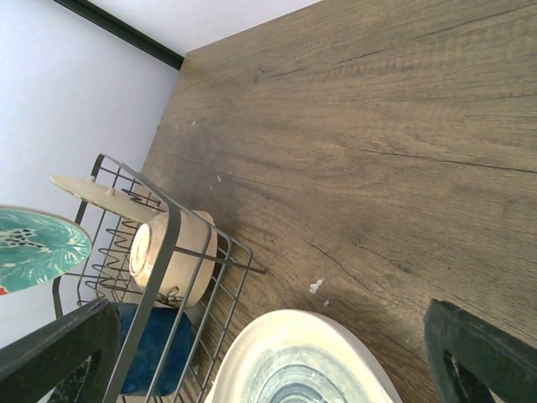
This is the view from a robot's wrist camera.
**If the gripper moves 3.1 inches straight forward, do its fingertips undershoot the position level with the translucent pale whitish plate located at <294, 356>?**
Yes.

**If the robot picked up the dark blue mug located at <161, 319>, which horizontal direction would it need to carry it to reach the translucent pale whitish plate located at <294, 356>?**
Right.

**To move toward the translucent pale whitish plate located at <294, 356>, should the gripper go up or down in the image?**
Down.

